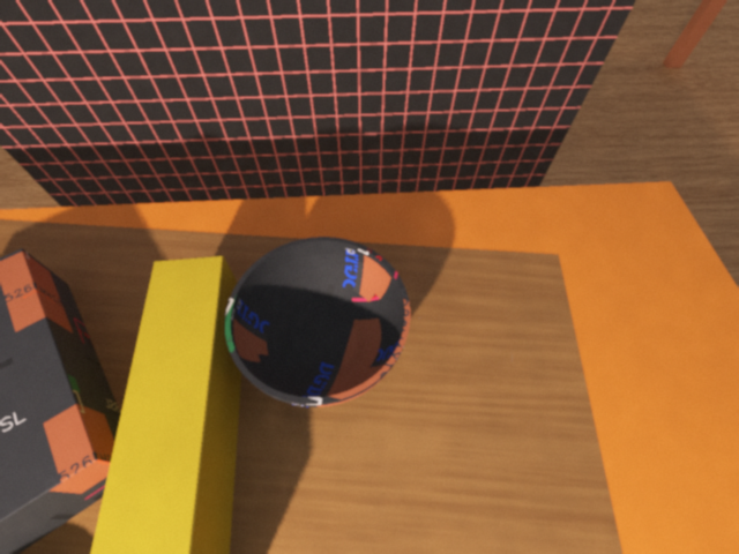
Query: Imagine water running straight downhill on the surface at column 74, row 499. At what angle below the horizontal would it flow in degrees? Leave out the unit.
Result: 90
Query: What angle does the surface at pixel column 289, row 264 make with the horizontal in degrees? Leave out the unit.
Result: 73
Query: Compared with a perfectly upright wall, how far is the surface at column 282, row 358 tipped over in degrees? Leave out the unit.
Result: 49
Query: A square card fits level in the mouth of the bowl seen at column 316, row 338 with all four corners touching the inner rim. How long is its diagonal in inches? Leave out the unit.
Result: 5
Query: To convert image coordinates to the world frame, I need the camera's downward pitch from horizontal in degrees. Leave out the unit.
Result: 58
